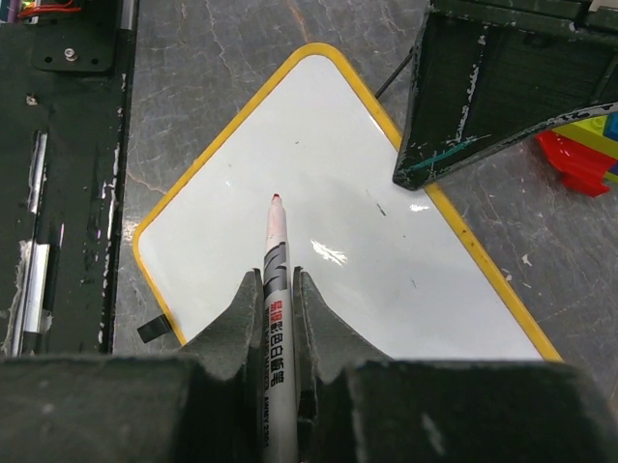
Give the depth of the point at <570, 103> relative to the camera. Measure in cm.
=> 14.2 centimeters
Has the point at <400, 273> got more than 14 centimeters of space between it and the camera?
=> Yep
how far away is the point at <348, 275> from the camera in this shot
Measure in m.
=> 0.223 meters
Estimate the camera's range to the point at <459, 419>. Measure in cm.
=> 3.2 centimeters
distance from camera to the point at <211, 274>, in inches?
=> 10.8 inches
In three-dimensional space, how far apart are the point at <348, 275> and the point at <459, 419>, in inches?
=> 7.5 inches
